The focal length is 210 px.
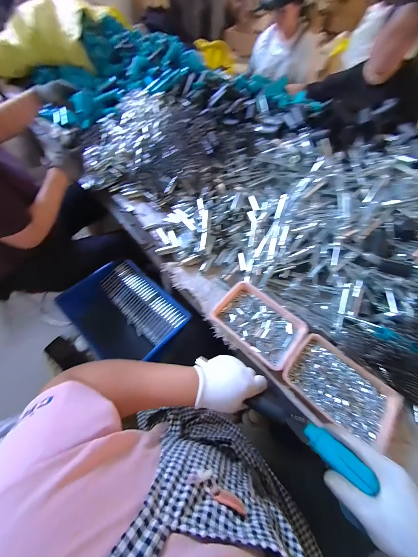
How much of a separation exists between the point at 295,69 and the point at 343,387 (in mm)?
1812

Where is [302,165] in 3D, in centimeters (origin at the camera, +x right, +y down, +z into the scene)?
(27.1, -33.1, 61.8)

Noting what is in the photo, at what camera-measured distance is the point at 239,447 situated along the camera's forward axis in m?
0.449

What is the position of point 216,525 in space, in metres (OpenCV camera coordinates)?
(0.007, 0.239, 0.205)

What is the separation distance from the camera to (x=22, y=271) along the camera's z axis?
0.746 m

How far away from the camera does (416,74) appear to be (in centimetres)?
105.9

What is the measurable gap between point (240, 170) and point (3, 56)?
1309 millimetres

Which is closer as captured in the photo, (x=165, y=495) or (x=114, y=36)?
(x=165, y=495)

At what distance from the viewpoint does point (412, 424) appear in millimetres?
439

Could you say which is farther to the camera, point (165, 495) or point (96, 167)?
point (96, 167)

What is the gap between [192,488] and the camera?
0.229 metres

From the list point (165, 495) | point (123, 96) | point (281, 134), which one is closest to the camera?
point (165, 495)

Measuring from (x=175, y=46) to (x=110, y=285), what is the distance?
3.465 feet

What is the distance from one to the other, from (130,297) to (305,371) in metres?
0.629

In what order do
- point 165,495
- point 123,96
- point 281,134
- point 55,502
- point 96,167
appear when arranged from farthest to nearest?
point 123,96 > point 96,167 > point 281,134 > point 165,495 > point 55,502

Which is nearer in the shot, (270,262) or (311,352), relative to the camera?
(311,352)

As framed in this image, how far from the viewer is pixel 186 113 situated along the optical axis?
780 millimetres

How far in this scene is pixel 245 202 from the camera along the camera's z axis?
644mm

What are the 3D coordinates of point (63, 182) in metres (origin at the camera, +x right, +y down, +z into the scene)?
(-0.461, -0.304, 0.670)

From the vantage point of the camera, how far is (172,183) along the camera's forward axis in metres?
0.744

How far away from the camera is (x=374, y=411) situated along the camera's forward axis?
0.425 m

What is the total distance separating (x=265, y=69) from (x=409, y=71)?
0.816m

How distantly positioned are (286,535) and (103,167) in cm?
106.3
